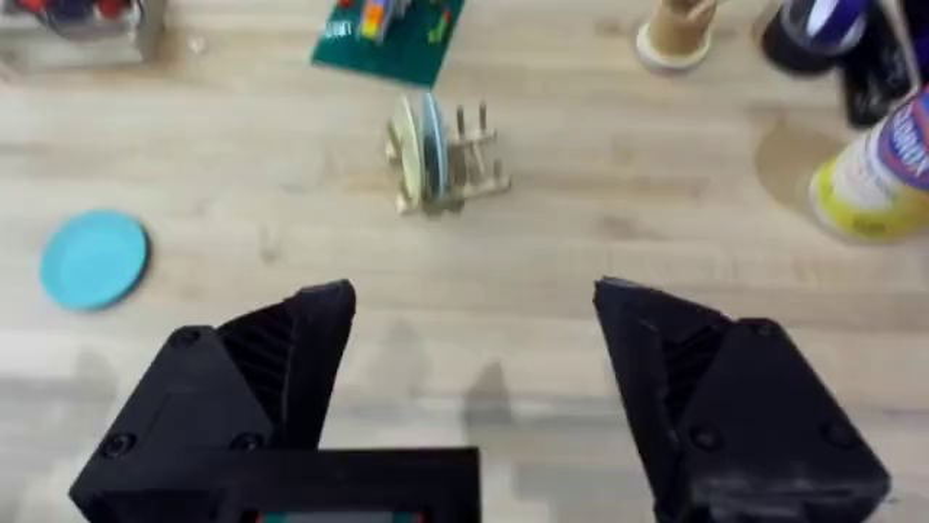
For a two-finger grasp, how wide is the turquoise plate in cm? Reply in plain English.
I'd put it at 12.4 cm.
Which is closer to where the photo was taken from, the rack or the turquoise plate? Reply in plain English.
It's the rack.
